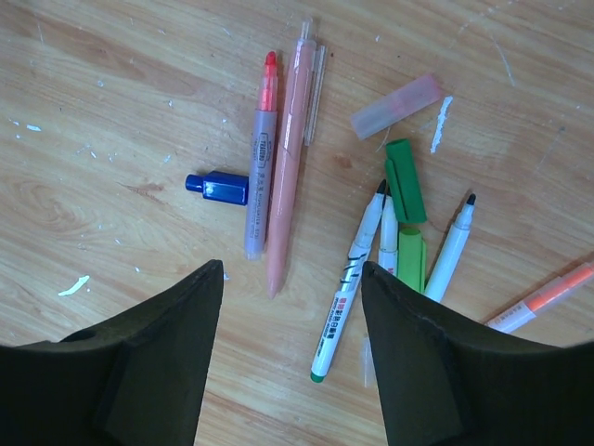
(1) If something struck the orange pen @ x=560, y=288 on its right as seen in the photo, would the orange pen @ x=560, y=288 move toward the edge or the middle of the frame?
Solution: the middle
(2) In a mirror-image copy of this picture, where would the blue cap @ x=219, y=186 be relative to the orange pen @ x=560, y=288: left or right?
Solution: right
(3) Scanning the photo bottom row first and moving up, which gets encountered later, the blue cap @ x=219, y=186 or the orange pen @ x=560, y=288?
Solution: the blue cap
